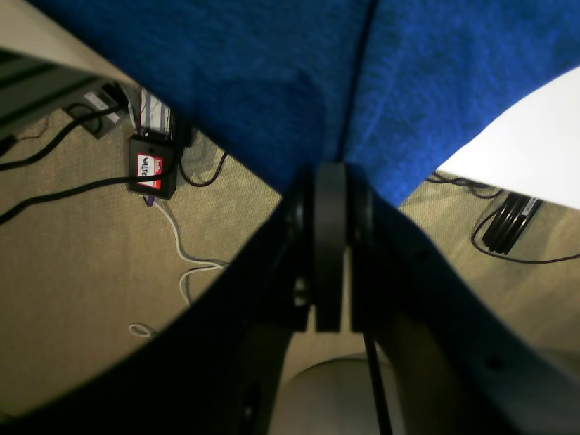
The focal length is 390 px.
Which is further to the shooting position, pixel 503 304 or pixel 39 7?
pixel 503 304

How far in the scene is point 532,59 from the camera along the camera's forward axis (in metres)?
0.13

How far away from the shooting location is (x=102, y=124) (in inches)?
33.63

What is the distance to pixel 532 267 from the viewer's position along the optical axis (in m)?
1.04

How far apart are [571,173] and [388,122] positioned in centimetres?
10.7

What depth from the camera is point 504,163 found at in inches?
6.65

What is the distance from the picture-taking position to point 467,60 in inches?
5.29

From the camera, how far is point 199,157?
0.92 meters

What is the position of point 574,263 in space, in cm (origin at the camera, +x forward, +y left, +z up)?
(102.9, -83.4, -13.4)

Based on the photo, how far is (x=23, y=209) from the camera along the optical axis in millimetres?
1001

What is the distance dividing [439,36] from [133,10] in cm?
10.3

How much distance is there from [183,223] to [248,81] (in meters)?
0.92

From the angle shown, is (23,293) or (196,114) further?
(23,293)

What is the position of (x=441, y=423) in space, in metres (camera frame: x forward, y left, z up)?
(0.061, -0.025, -0.035)

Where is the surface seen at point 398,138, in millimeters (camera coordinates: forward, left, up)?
(138, -40, 29)

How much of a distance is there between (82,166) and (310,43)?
935mm

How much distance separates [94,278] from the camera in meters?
1.12

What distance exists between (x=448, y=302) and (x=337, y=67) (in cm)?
9.9

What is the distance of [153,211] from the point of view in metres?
1.00

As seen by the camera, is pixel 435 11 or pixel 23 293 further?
pixel 23 293

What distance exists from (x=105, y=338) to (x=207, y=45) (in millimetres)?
1302
